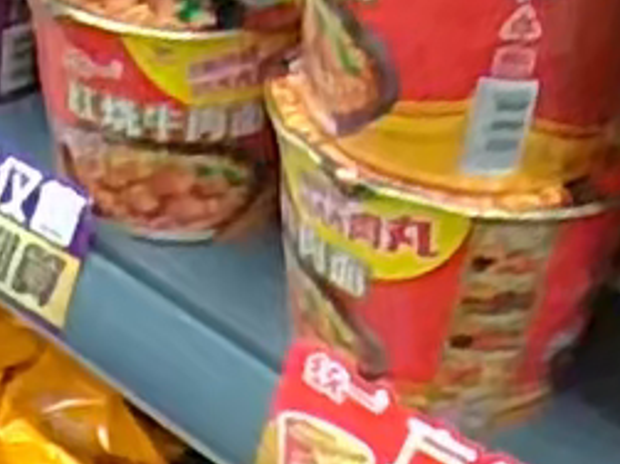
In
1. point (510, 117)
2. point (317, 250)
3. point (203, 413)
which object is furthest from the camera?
point (203, 413)

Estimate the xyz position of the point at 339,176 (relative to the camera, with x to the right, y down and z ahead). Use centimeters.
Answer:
(0.9, -1.7, 45.0)

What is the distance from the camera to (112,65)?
533 millimetres

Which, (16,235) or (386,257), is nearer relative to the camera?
(386,257)

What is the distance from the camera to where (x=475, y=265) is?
46.1 centimetres

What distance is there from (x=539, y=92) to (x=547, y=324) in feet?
0.297

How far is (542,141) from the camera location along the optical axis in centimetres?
43.8

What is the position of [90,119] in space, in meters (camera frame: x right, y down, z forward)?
(-0.086, -0.044, 0.559)

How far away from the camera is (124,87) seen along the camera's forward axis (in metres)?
0.539

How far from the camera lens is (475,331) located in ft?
1.567

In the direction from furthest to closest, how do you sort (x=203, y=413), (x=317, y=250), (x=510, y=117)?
(x=203, y=413), (x=317, y=250), (x=510, y=117)

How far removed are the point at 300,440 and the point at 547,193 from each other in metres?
0.137

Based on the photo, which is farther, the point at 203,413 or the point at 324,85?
the point at 203,413

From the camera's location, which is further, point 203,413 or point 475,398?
point 203,413

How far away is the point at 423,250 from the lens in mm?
457

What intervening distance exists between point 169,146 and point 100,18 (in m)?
0.059

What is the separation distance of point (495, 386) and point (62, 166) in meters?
0.201

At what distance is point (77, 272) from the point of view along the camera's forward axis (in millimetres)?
582

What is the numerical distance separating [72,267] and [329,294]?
0.137 m

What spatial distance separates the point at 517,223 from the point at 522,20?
0.069m

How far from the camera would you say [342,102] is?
447mm

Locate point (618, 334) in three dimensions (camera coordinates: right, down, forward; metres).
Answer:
(0.123, 0.041, 0.595)

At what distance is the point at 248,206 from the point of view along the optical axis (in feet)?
1.923
